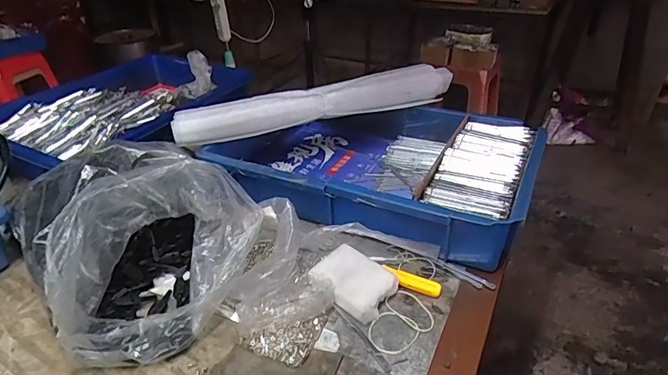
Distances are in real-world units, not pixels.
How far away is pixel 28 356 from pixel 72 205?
0.17 meters

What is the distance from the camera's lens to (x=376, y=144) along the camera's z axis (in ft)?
2.41

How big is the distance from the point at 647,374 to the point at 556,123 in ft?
3.75

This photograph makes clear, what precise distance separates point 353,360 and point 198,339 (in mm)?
154

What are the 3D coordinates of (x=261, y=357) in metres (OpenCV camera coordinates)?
(-0.067, 0.158, 0.405)

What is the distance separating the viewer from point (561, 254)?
138.0cm

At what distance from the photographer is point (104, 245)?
451 mm

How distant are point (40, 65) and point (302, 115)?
1.64 m

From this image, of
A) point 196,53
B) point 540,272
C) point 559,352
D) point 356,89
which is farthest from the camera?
point 540,272

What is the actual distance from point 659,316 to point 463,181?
1.01 metres

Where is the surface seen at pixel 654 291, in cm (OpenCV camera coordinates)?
(90.3, 29.2, 122.4)

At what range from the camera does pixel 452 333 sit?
1.374 ft

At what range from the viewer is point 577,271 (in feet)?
4.29

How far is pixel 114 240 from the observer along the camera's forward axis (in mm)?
454

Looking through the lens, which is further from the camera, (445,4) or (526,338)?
(445,4)

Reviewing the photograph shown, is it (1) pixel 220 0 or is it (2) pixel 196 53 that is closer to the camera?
(2) pixel 196 53

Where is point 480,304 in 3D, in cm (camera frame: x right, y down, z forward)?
(15.2, 12.2, 45.3)

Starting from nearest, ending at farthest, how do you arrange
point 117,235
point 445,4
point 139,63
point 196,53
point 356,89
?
point 117,235 → point 356,89 → point 196,53 → point 139,63 → point 445,4

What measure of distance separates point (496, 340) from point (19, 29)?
1977mm

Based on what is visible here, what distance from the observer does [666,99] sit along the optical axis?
80.49 inches

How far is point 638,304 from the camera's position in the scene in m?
1.19

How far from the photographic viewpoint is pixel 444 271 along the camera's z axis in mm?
491
